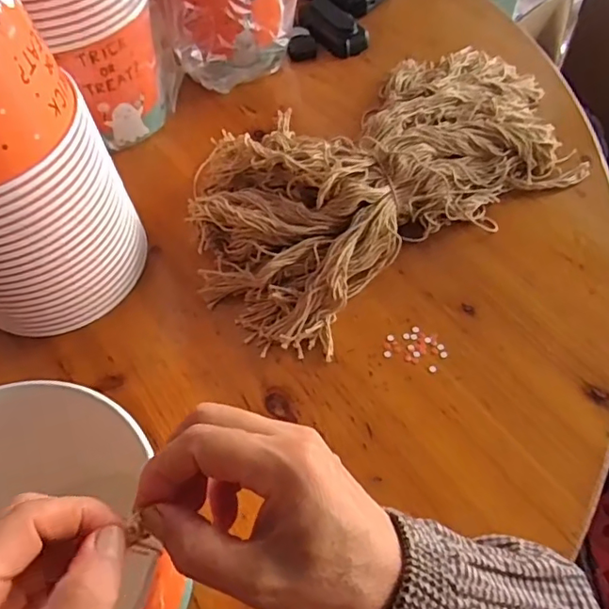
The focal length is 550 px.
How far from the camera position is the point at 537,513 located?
0.375m

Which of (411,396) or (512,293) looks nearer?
(411,396)

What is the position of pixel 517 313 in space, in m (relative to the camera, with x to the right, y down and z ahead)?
(0.181, 0.008, 0.467)

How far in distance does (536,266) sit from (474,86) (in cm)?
20.8

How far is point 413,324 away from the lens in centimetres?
46.8

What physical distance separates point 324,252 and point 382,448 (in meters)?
0.171

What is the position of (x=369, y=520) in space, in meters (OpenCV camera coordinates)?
(0.027, 0.089, 0.226)

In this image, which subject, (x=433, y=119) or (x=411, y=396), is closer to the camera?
(x=411, y=396)

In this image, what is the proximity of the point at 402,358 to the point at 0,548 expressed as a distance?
0.320 meters

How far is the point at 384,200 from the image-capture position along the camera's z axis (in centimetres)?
48.8

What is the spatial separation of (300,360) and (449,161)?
9.14 inches

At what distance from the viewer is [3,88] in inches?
13.00

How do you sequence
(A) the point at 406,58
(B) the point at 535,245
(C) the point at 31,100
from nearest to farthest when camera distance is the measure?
(C) the point at 31,100, (B) the point at 535,245, (A) the point at 406,58

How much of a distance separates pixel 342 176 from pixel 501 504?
28.8cm

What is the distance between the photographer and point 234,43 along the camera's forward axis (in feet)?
2.046

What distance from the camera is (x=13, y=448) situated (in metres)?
0.329

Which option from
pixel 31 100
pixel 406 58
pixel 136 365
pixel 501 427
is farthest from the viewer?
pixel 406 58

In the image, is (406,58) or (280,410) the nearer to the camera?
(280,410)

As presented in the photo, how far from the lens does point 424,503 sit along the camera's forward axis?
387 millimetres

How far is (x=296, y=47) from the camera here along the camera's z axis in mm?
686

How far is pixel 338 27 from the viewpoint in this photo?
664 mm

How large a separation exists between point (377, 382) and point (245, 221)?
0.577 ft

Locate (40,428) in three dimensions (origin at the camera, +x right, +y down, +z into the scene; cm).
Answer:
(-16.3, 7.7, 33.9)
